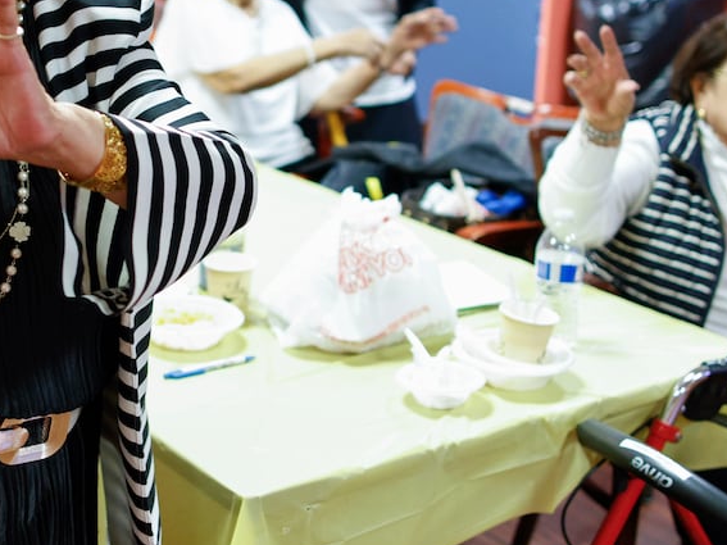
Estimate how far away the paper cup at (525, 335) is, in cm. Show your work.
Edge pixels: (528, 301), (528, 363)
True span ≈ 10.0 cm
Span in the image = 363 − 301 = 62 px
Focal length ≈ 1310 px
Depth = focal length × true span ÷ span in the image = 1310 × 10.0 ÷ 62 = 211.3 cm
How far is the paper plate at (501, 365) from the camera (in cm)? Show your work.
Edge pixels: (453, 347), (570, 365)
True span ≈ 19.2 cm
Span in the image = √((570 − 453)² + (365 − 347)²) = 118 px
Depth = focal length × true span ÷ span in the image = 1310 × 19.2 ÷ 118 = 213.2 cm
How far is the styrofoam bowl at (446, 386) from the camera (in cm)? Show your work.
Edge pixels: (397, 374), (481, 388)
True span ≈ 13.3 cm
Span in the image = √((481 − 397)² + (388 − 374)²) = 85 px
Depth = focal length × true span ÷ span in the image = 1310 × 13.3 ÷ 85 = 205.0 cm
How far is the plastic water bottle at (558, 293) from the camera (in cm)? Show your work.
Edge pixels: (568, 239), (556, 335)
True span ≈ 17.2 cm
Span in the image = √((568 − 556)² + (335 − 239)²) = 97 px
Depth = focal length × true span ÷ span in the image = 1310 × 17.2 ÷ 97 = 232.3 cm
